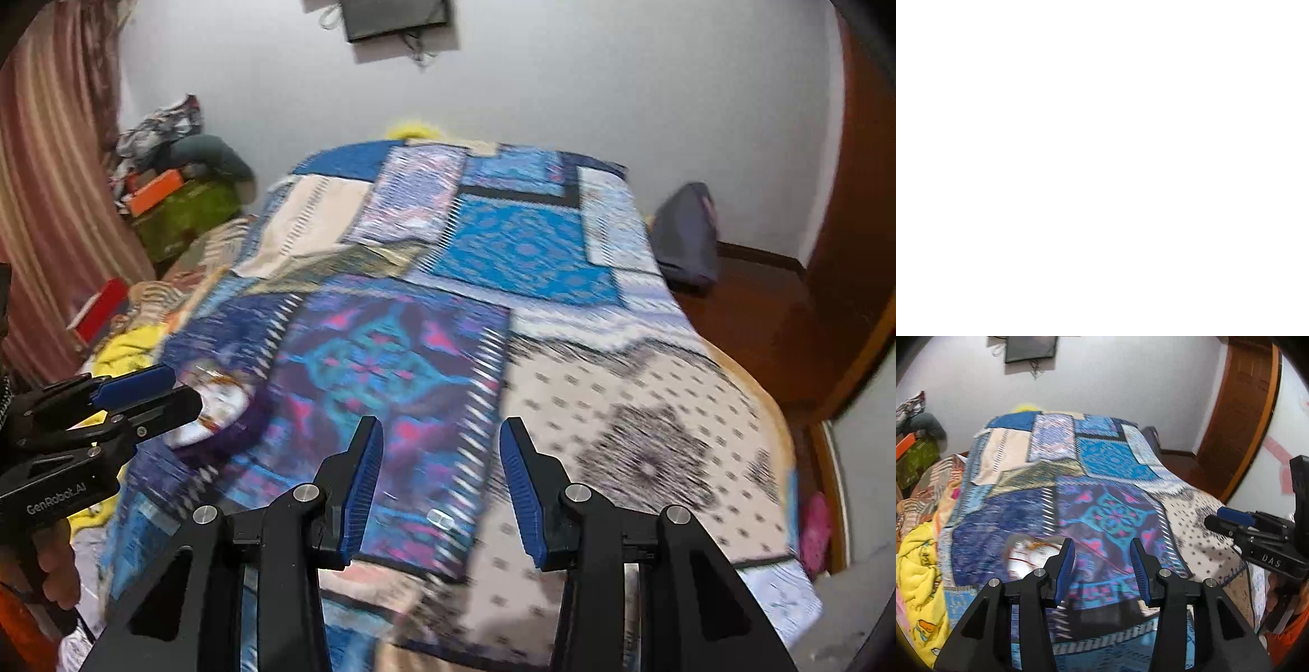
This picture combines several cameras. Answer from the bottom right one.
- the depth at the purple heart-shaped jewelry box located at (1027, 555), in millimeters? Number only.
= 179
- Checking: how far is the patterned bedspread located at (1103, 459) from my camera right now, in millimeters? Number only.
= 530
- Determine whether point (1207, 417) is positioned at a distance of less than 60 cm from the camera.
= No
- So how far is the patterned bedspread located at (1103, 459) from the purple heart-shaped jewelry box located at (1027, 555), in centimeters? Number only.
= 42.3
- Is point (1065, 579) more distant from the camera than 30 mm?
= Yes
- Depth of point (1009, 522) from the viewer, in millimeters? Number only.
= 221
